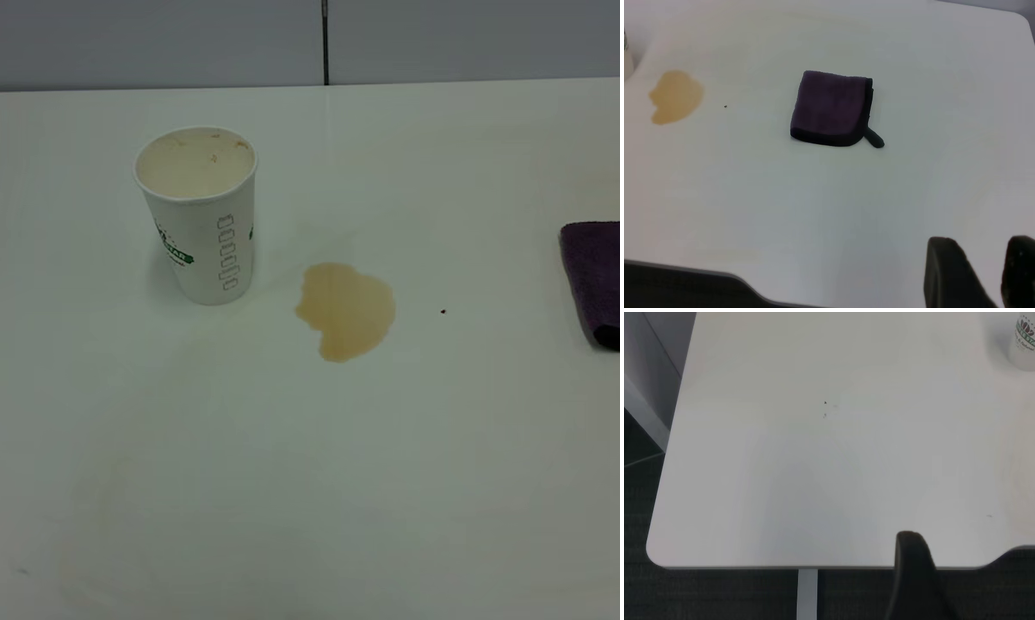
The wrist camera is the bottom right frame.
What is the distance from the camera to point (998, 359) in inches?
23.61

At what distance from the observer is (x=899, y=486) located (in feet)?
1.709

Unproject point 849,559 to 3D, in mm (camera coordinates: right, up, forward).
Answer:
(19, -109, 483)

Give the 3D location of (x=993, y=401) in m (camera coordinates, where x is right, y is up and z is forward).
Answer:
(0.229, 0.099, 0.569)

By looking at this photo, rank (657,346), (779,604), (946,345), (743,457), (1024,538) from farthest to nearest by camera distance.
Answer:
(779,604)
(657,346)
(946,345)
(743,457)
(1024,538)

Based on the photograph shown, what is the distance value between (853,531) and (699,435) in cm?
26.3

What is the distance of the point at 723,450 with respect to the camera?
1.827ft

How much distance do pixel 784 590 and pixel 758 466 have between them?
85.5cm

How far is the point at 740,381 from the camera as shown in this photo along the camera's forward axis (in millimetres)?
609

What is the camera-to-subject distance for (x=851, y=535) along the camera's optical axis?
1.626ft

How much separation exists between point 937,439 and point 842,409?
14.2 centimetres

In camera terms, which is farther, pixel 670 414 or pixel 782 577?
pixel 782 577

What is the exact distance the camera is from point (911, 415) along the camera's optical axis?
1.859 ft

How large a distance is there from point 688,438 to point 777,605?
0.862 meters

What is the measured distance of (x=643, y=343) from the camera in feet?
2.336

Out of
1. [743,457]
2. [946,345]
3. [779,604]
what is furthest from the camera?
[779,604]

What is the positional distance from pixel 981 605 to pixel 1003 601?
0.242 ft

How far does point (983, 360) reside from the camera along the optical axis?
0.601 m

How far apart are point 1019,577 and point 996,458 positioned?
929 millimetres

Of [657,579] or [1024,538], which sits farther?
[657,579]

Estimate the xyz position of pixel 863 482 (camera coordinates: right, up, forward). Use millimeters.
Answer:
(39, -16, 525)

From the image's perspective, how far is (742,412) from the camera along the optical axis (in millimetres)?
584

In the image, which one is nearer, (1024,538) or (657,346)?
(1024,538)
